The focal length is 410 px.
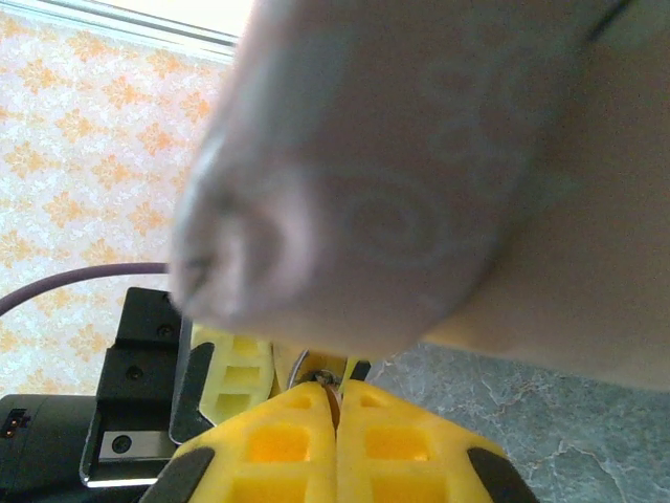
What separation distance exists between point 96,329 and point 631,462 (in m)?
0.733

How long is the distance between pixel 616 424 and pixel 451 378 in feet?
0.264

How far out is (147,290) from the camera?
0.166m

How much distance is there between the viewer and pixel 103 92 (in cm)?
69.5

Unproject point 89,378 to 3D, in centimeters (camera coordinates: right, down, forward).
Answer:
(-40.3, 21.1, 65.4)

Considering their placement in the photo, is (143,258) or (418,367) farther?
(143,258)

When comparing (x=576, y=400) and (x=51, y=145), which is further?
(x=51, y=145)

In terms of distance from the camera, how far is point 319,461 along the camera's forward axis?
61 mm

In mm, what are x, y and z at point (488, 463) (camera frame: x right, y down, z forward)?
(22, 32, 60)

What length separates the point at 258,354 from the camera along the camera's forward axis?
11.4cm

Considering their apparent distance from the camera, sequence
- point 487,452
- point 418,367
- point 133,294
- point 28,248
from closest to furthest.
point 487,452, point 133,294, point 418,367, point 28,248

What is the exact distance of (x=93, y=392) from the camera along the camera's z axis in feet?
2.152

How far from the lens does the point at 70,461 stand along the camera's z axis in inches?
7.06

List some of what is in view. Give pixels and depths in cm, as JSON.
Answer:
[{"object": "key", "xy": [332, 393], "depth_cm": 8.3}]

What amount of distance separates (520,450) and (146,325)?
147 mm

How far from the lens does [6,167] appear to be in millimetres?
643

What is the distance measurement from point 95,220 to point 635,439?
0.754 metres

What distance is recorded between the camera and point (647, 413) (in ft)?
0.352
